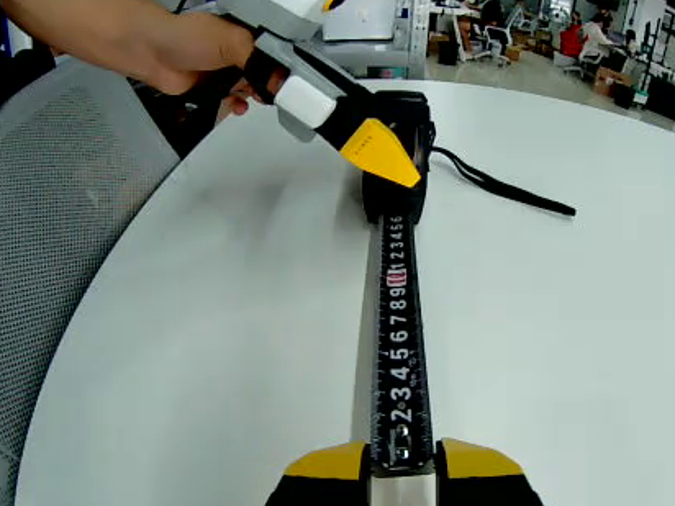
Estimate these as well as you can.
Operator: Distance, the case at (405,118) to the surface at (544,85) (centimeters)?
Robot: Roughly 409.3 cm.
Operator: what's the real distance the surface at (236,30) to the surface at (528,333)
Measure in centimeters.
Robot: Roughly 27.4 cm.
Operator: Report the depth value at the case at (405,118). Measure in centimeters.
Robot: Roughly 22.1 cm.
Operator: Please tell me the depth of the surface at (544,85) as seen from the camera. Measure in centimeters.
Robot: Roughly 310.8 cm.
Operator: How far is the surface at (185,238) from where the picture was taken (centimeters)?
Robot: Roughly 26.6 cm.
Operator: From the camera, how far is the surface at (441,107) (centimeters)?
Robot: Roughly 43.1 cm.
Operator: From where this photo was taken, how far away is the surface at (423,71) (centimeters)?
Robot: Roughly 91.6 cm.
